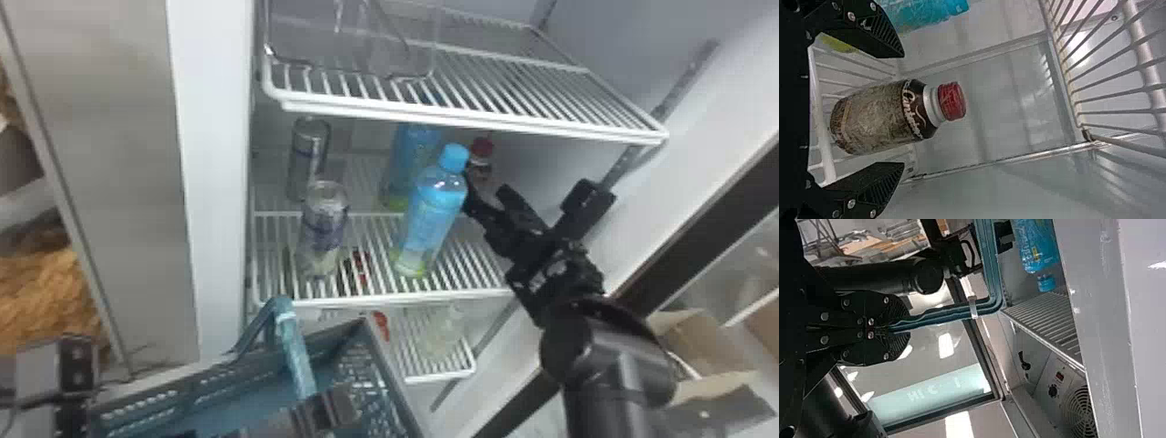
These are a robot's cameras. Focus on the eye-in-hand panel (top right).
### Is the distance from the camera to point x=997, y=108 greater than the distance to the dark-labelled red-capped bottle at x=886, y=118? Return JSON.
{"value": true}

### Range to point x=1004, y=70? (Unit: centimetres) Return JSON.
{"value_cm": 34.3}

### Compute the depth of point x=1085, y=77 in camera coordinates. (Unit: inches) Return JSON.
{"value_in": 12.5}

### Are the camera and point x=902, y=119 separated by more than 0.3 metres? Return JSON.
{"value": false}

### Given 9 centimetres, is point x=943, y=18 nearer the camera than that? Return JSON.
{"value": false}

